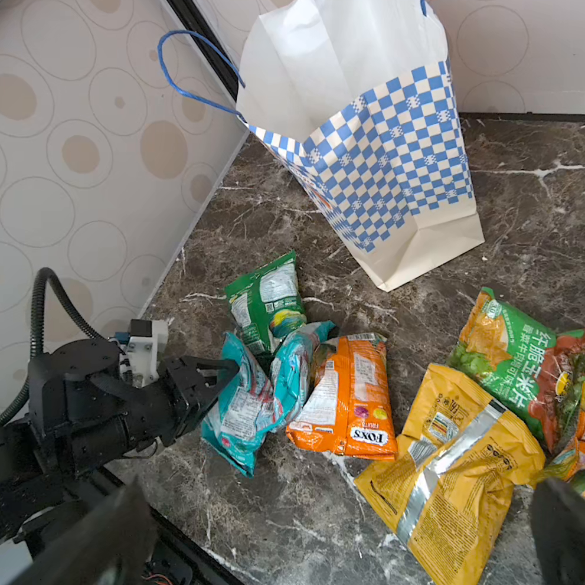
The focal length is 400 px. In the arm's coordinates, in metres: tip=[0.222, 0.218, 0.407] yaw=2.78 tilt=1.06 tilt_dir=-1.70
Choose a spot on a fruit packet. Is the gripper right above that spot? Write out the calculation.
Fruit packet: at (526, 362)
Spot straight below the gripper: (482, 533)
Gap right in the picture ~ 0.071 m
Gap up in the picture ~ 0.150 m
Picture right, in the arm's axes = (cos(yaw), sin(yaw)) = (cos(2.78), sin(2.78)) = (-0.935, 0.354)
Picture up, in the arm's axes = (-sin(yaw), cos(yaw)) = (-0.354, -0.935)
Move = gap right * picture right + gap up * picture up = 0.071 * (-0.935, 0.354) + 0.150 * (-0.354, -0.935) = (-0.119, -0.115) m
Goal = tip + move = (0.222, 0.218) + (-0.119, -0.115) = (0.103, 0.103) m
Length of the move = sqrt((-0.119)**2 + (-0.115)**2) = 0.165 m
Lined up (within 0.02 m)? 0.165 >= 0.02, so no
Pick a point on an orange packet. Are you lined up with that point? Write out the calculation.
Orange packet: at (341, 423)
Spot straight below the gripper: (482, 533)
Gap right in the picture ~ -0.139 m
Gap up in the picture ~ 0.101 m
Picture right, in the arm's axes = (cos(yaw), sin(yaw)) = (cos(2.78), sin(2.78)) = (-0.935, 0.354)
Picture up, in the arm's axes = (-sin(yaw), cos(yaw)) = (-0.354, -0.935)
Move = gap right * picture right + gap up * picture up = -0.139 * (-0.935, 0.354) + 0.101 * (-0.354, -0.935) = (0.094, -0.144) m
Goal = tip + move = (0.222, 0.218) + (0.094, -0.144) = (0.316, 0.074) m
Length of the move = sqrt(0.094**2 + (-0.144)**2) = 0.172 m
Lined up (within 0.02 m)? 0.172 >= 0.02, so no
